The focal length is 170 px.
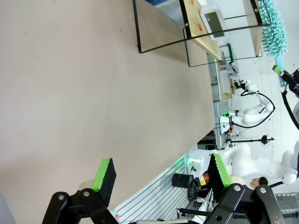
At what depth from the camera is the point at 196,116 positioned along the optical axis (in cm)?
82.6

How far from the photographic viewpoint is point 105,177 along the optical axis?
115 mm

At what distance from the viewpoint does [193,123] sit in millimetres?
796

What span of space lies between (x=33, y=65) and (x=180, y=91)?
1.827 feet

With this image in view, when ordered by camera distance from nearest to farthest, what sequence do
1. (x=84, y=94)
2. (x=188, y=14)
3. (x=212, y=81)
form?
(x=84, y=94), (x=188, y=14), (x=212, y=81)

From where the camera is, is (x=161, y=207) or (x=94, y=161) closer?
(x=94, y=161)

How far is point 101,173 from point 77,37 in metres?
0.29

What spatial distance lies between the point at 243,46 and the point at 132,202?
3.27m

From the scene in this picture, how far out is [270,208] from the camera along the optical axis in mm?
68

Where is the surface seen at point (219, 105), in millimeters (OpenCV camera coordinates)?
(958, -121, 2192)

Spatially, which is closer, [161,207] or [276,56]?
[276,56]

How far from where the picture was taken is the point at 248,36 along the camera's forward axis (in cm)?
260.0

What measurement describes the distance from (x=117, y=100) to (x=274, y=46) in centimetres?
51.7

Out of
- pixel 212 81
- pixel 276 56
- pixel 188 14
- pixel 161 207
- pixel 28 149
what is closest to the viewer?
pixel 28 149

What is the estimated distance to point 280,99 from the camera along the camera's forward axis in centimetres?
256.8

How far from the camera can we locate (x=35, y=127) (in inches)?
8.95

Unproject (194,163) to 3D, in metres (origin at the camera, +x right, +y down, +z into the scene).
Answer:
(0.282, 0.308, 1.008)

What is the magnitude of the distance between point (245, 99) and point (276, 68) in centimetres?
281.9

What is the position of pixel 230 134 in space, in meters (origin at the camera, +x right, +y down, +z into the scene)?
(1.223, 0.314, 2.364)

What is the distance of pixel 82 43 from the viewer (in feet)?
1.01

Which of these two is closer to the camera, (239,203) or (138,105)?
(239,203)

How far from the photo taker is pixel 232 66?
255.2 cm

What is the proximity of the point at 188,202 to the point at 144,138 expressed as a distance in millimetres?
871
